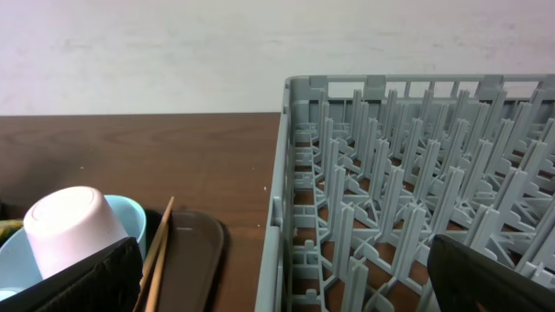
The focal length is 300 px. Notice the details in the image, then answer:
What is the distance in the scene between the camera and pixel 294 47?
0.549 m

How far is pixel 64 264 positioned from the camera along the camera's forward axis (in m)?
0.231

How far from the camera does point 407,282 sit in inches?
9.88

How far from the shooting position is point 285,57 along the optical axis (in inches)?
22.04

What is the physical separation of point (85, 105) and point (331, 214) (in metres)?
0.588

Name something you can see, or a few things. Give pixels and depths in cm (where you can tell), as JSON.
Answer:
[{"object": "chopsticks", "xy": [155, 280], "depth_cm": 27.7}, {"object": "rack wall", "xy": [290, 201]}]

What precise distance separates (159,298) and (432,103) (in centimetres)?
44.1

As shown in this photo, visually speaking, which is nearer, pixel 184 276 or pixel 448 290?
pixel 448 290

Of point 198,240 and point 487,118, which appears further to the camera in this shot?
point 487,118

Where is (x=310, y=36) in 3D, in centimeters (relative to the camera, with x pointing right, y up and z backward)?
(6.0, 21.8, -53.8)

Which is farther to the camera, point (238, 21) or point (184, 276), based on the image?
point (238, 21)

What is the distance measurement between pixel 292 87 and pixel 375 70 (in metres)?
0.187

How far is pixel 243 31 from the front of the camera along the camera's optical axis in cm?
54.0

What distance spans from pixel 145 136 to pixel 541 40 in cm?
73.1

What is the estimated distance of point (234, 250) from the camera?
31.1 centimetres

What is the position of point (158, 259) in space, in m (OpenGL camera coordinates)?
(-0.120, -0.103, -0.298)

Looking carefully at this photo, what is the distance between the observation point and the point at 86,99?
0.623 metres

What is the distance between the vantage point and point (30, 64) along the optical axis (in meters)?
0.589
